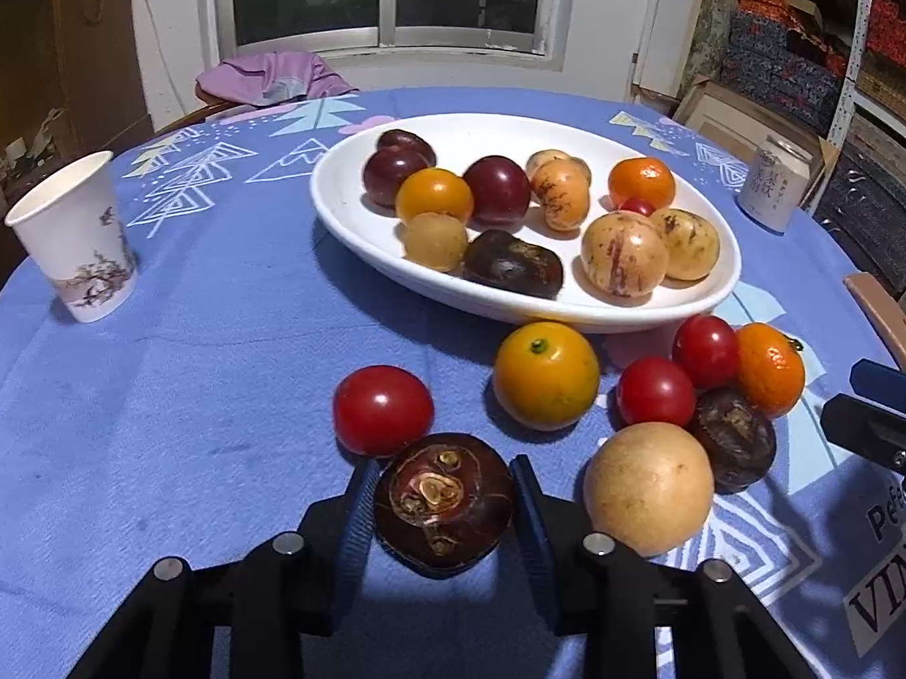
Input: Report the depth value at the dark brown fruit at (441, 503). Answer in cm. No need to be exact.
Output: 10cm
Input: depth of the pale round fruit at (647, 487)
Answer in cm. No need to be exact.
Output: 10cm
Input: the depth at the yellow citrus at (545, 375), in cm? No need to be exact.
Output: 12cm
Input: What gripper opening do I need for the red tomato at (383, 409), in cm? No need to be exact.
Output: 3cm
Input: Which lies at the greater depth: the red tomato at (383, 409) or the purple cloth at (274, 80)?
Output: the purple cloth
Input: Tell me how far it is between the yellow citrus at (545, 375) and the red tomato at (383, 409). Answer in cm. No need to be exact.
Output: 5cm
